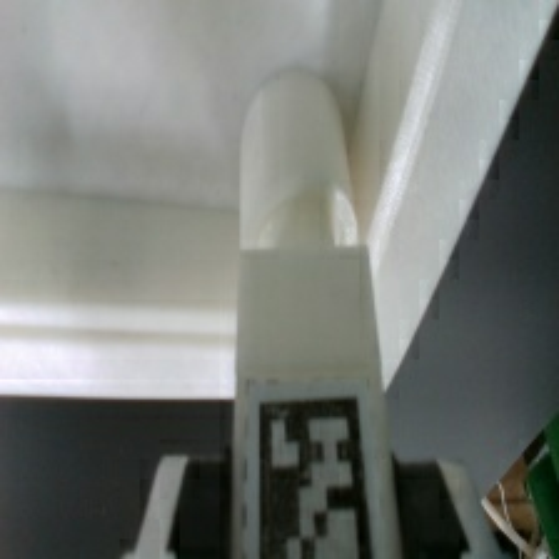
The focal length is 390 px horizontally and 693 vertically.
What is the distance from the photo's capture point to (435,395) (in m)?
0.22

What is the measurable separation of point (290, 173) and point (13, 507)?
23.5 cm

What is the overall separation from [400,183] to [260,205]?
0.120 ft

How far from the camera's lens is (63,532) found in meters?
0.26

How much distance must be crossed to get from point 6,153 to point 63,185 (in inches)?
0.64

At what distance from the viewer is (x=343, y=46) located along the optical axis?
0.372 feet

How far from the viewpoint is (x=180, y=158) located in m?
0.13

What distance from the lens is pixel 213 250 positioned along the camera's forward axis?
131 mm

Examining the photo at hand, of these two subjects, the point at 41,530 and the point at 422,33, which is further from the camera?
the point at 41,530

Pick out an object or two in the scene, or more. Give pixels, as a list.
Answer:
- marker tag (313, 487)

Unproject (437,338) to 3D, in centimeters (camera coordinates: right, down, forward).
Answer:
(7.5, 1.7, 19.3)

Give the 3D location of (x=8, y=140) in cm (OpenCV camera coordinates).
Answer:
(-8.2, -2.3, 11.8)

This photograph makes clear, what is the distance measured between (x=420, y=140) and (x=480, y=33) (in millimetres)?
18

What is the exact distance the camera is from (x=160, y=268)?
4.93 inches

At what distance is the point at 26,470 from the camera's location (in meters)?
0.22

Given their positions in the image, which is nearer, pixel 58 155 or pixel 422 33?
pixel 422 33

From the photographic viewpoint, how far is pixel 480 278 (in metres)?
0.17

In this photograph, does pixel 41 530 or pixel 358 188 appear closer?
pixel 358 188
